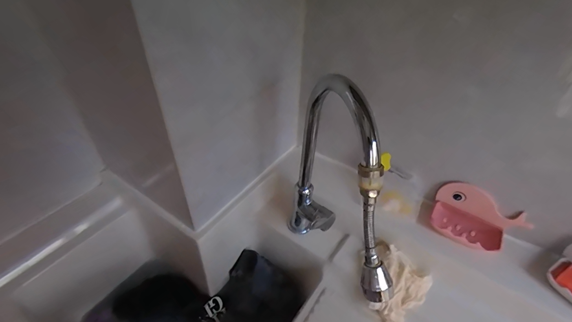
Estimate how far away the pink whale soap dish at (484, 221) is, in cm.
57.9
